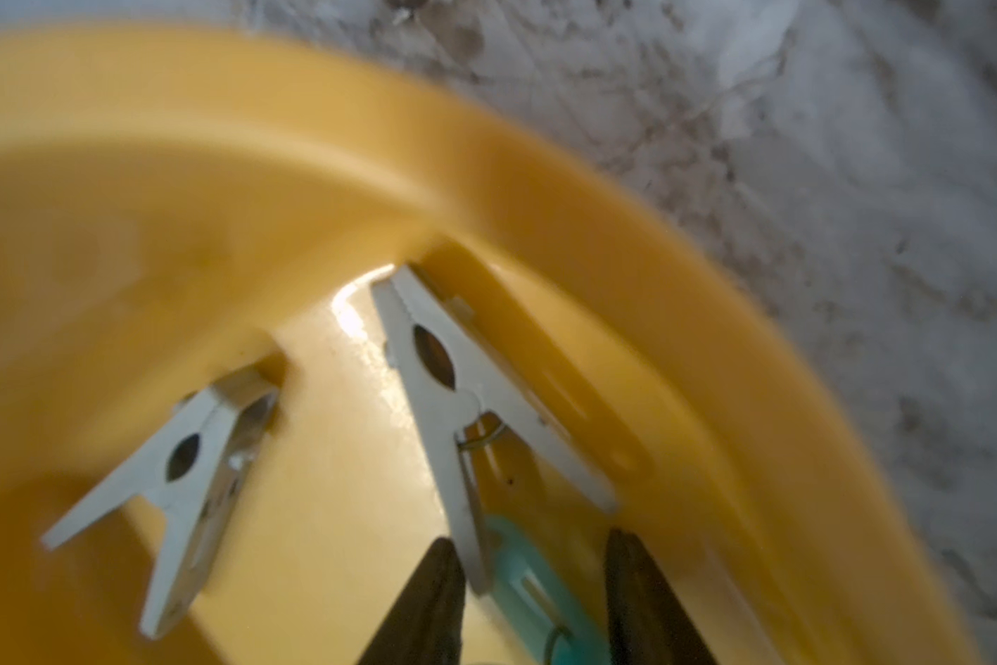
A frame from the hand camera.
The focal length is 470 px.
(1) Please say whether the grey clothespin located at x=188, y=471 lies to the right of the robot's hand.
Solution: No
